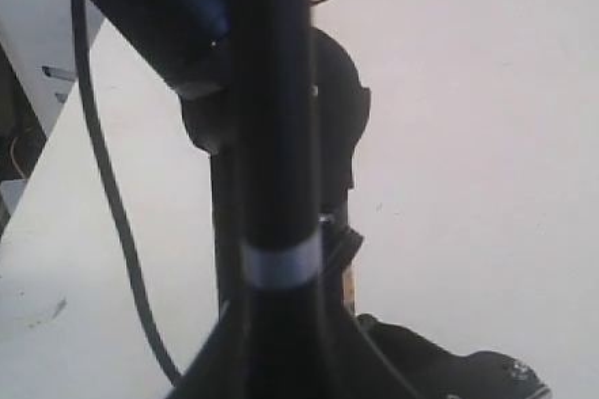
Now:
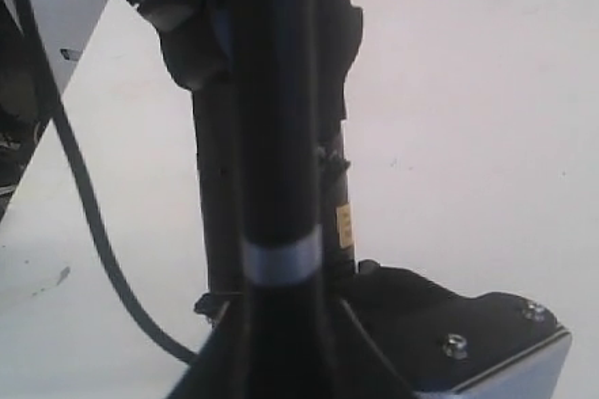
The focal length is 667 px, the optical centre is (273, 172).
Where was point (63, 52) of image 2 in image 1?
[44, 69]
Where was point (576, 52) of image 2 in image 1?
[553, 107]
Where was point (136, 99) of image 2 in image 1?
[130, 132]
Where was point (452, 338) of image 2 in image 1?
out of view
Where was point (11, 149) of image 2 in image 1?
out of view
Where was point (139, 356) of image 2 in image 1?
[135, 392]
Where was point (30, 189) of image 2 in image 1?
[25, 219]
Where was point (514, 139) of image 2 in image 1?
[495, 190]
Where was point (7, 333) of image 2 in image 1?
[3, 365]
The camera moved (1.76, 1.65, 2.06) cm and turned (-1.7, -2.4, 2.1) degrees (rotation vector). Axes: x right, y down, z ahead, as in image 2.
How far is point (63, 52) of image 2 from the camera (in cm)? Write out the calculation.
In image 1: (44, 69)
Lens distortion: small
Corrected for the turn = (44, 69) rotated by (1.7, 2.4, -2.1) degrees = (70, 58)
Shift in x = 70 - 63 = 7 px, too small to triangulate
Depth by eye ~ 189.5 cm
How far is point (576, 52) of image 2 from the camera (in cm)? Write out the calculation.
In image 1: (553, 107)
Lens distortion: small
Corrected for the turn = (553, 107) rotated by (1.7, 2.4, -2.1) degrees = (585, 75)
Shift in y = 75 - 52 = 23 px
Pixels from centre = 75 - 172 = -97 px
Depth = (focal length * move down - pixels from centre * move ahead) / shift = (667 * 1.65 - (-97) * 2.06) / 23 = (1100.55 - (-199.82)) / 23 = 1300.37 / 23 = 56.5 cm
